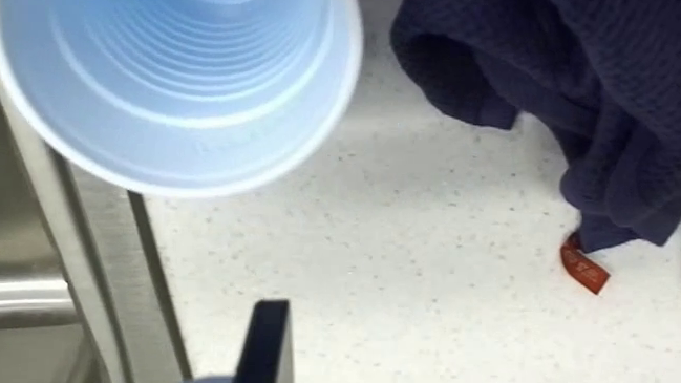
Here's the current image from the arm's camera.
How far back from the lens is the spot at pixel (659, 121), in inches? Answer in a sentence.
I'd estimate 9.7 in.

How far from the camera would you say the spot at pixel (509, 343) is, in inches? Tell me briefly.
16.6 in from the camera.

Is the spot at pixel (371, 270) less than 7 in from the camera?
No

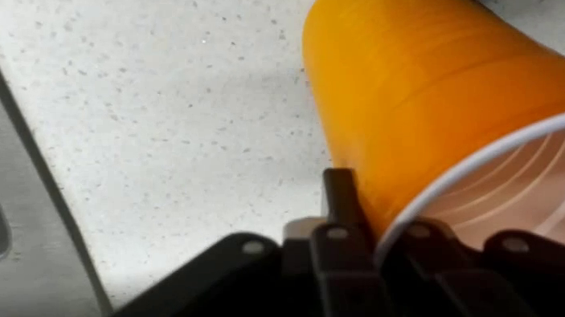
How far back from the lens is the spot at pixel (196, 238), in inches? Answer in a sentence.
I'd estimate 13.9 in.

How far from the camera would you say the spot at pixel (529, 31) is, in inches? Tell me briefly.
10.8 in from the camera.

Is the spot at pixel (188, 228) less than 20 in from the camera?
Yes

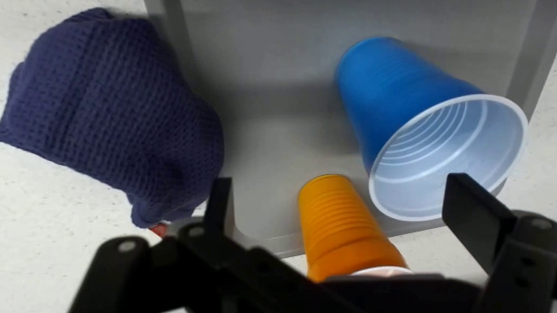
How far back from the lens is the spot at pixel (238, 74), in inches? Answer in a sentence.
I'd estimate 11.8 in.

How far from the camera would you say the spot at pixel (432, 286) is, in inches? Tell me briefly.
3.6 in from the camera.

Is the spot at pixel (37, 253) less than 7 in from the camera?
No

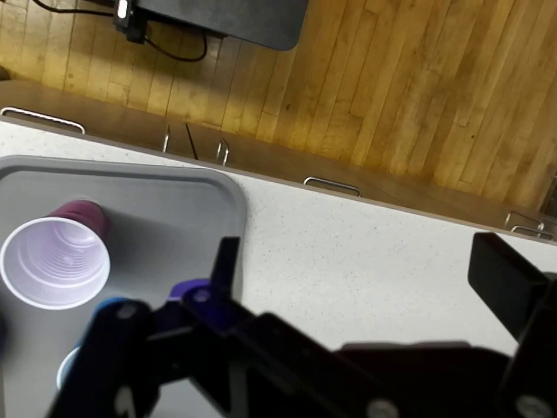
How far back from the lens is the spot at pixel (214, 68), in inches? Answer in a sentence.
I'd estimate 50.9 in.

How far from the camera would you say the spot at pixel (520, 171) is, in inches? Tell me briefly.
66.3 in from the camera.

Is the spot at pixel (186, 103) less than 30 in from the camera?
No

